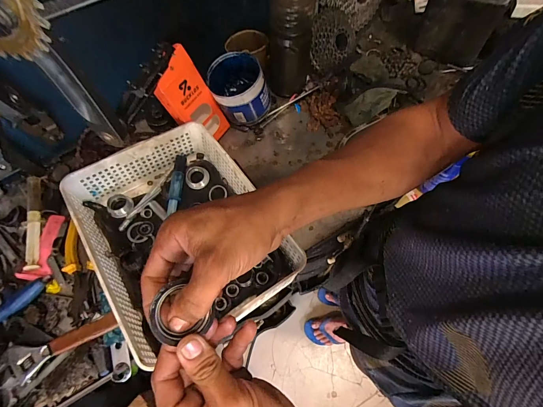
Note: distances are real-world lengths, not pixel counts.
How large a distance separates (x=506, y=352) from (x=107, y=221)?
532mm

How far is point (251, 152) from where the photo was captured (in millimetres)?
610

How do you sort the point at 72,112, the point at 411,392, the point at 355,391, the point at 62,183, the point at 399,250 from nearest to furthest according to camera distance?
the point at 399,250, the point at 411,392, the point at 62,183, the point at 72,112, the point at 355,391

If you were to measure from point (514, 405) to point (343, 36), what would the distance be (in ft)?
2.058

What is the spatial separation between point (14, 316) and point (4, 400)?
12.1 cm

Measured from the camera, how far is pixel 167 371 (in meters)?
0.230

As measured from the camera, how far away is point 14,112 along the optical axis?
0.489m

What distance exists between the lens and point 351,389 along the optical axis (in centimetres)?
116.3

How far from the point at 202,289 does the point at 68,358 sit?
15.63 inches

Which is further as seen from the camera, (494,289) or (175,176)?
(175,176)

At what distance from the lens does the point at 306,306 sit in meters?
1.270

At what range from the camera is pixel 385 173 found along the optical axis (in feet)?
1.005

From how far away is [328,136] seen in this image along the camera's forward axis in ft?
2.007

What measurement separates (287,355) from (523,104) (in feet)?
3.998

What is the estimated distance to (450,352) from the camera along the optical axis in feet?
0.910

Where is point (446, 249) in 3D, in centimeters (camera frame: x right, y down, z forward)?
(16.3, 4.3, 28.0)

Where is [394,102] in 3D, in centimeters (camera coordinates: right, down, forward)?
(25.4, -20.9, 61.9)

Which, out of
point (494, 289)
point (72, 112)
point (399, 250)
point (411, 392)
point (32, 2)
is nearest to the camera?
point (32, 2)

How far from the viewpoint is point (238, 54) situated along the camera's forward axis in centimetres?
55.7

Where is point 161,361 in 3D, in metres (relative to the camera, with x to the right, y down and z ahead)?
(-0.085, 0.122, 0.232)

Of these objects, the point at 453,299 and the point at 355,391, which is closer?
the point at 453,299

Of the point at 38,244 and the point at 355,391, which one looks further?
the point at 355,391

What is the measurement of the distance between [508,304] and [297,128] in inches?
18.89
